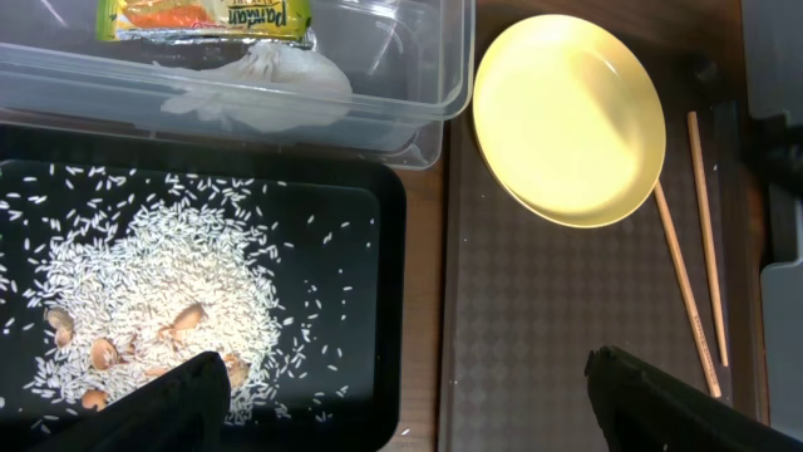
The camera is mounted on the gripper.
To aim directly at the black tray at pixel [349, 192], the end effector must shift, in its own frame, down.
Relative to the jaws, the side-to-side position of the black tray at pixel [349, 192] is 0.04 metres to the left.
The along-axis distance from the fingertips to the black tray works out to 0.22 metres.
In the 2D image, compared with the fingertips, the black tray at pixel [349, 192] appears higher.
